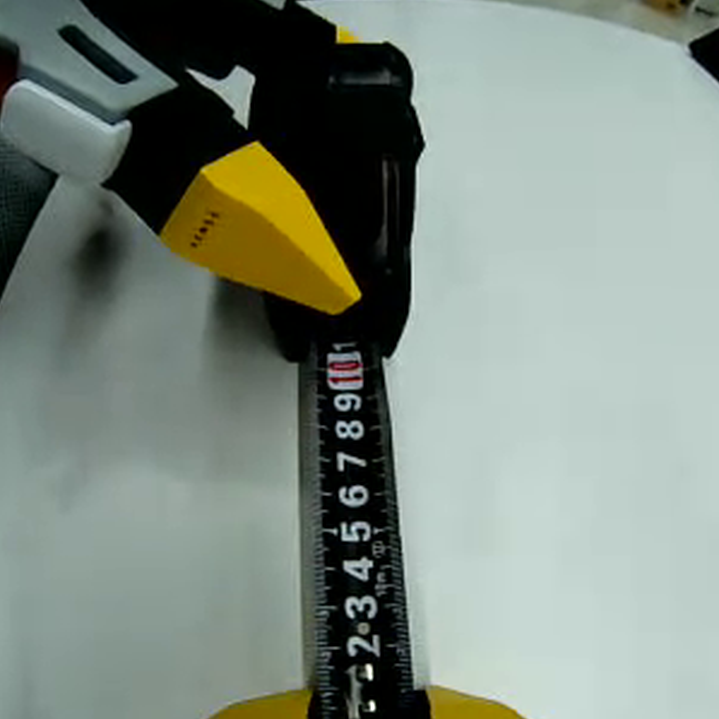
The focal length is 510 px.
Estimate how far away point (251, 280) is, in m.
0.12
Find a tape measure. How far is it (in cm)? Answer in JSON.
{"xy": [359, 648], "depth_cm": 10.9}
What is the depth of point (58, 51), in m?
0.08
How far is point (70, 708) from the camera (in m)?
0.12
